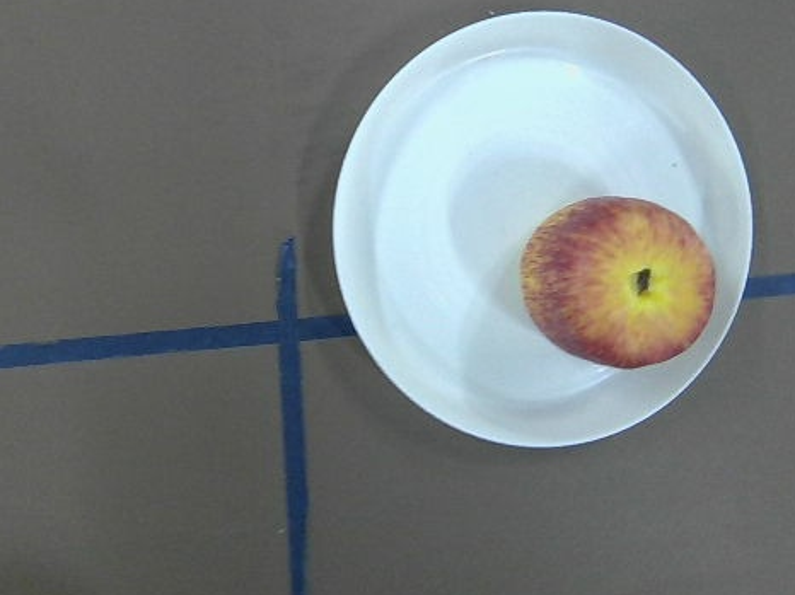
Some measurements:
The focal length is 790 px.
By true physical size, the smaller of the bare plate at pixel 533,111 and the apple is the apple.
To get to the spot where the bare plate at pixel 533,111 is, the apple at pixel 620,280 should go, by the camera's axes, 1.9 centimeters to the left, 6.9 centimeters up and 5.7 centimeters forward.
